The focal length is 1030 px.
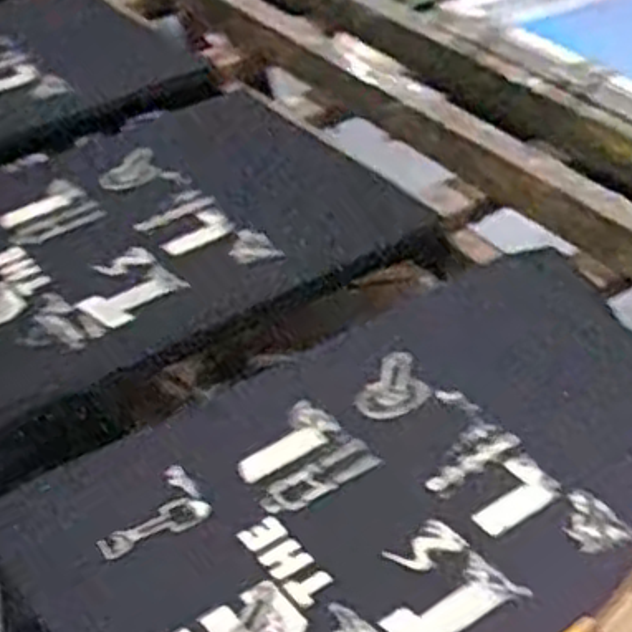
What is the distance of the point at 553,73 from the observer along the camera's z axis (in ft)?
4.174

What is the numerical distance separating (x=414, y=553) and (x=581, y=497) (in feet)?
0.484

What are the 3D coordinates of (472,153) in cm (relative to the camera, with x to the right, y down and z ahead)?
(18.3, -18.7, 124.1)

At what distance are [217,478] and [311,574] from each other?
0.132m

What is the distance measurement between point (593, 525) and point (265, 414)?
288 mm

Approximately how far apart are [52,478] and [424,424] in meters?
0.323

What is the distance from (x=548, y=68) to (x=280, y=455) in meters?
0.656

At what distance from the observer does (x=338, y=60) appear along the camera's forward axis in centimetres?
136.2

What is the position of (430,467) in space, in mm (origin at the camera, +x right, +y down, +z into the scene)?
(96, 127, 850)

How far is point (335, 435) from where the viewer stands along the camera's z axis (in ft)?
2.889

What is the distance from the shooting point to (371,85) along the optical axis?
1325mm

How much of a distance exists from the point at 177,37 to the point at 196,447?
106.5 cm

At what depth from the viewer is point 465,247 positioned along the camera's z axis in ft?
4.072

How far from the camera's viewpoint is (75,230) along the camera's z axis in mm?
1181

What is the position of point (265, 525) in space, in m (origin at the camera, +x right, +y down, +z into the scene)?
(-0.040, 0.167, 0.803)

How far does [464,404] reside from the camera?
91.7 cm

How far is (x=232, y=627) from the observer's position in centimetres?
72.6

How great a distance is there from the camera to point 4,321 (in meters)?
1.017
